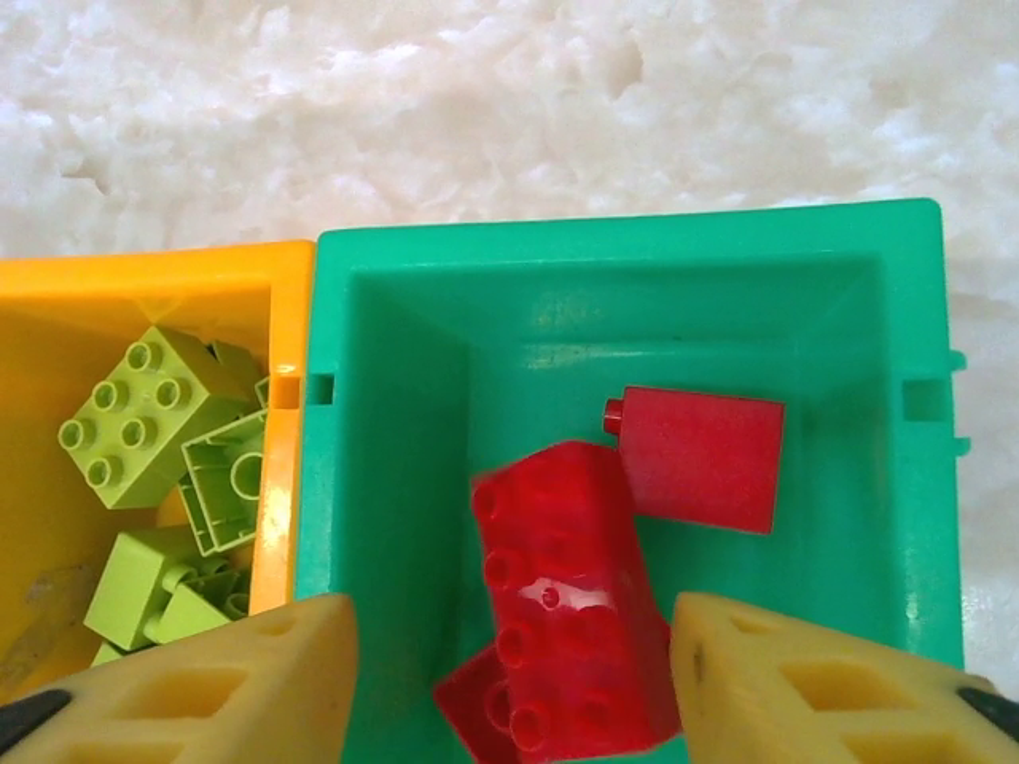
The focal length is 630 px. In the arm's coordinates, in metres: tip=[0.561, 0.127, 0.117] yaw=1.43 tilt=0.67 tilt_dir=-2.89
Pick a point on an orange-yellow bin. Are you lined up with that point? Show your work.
Orange-yellow bin: at (160, 271)
Going straight down, the gripper lands at: (568, 585)
Gap right in the picture ≈ -0.093 m
Gap up in the picture ≈ 0.073 m
Picture right, in the arm's axes = (cos(yaw), sin(yaw)) = (cos(1.43), sin(1.43)) = (0.140, 0.990)
Picture up, in the arm's axes = (-sin(yaw), cos(yaw)) = (-0.990, 0.140)
Move = gap right × picture right + gap up × picture up = -0.093 × (0.140, 0.990) + 0.073 × (-0.990, 0.140) = (-0.085, -0.082) m
New position = tip + move = (0.561, 0.127) + (-0.085, -0.082) = (0.476, 0.045) m
Length of the move = √((-0.085)² + (-0.082)²) = 0.118 m
Lined up (within 0.02 m)? 0.118 ≥ 0.02, so no
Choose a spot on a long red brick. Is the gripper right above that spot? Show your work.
Long red brick: at (566, 621)
Going straight down, the gripper lands at: (568, 585)
Gap right in the picture ≈ 0.000 m
Gap up in the picture ≈ -0.007 m
Picture right, in the arm's axes = (cos(yaw), sin(yaw)) = (cos(1.43), sin(1.43)) = (0.140, 0.990)
Picture up, in the arm's axes = (-sin(yaw), cos(yaw)) = (-0.990, 0.140)
Move = gap right × picture right + gap up × picture up = 0.000 × (0.140, 0.990) + (-0.007) × (-0.990, 0.140) = (0.007, -0.001) m
New position = tip + move = (0.561, 0.127) + (0.007, -0.001) = (0.568, 0.126) m
Length of the move = √(0.007² + (-0.001)²) = 0.007 m
Lined up (within 0.02 m)? 0.007 < 0.02, so yes
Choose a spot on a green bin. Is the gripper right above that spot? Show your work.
Green bin: at (621, 239)
Going straight down, the gripper lands at: (568, 585)
Gap right in the picture ≈ 0.016 m
Gap up in the picture ≈ 0.067 m
Picture right, in the arm's axes = (cos(yaw), sin(yaw)) = (cos(1.43), sin(1.43)) = (0.140, 0.990)
Picture up, in the arm's axes = (-sin(yaw), cos(yaw)) = (-0.990, 0.140)
Move = gap right × picture right + gap up × picture up = 0.016 × (0.140, 0.990) + 0.067 × (-0.990, 0.140) = (-0.064, 0.025) m
New position = tip + move = (0.561, 0.127) + (-0.064, 0.025) = (0.497, 0.152) m
Length of the move = √((-0.064)² + 0.025²) = 0.069 m
Lined up (within 0.02 m)? 0.069 ≥ 0.02, so no
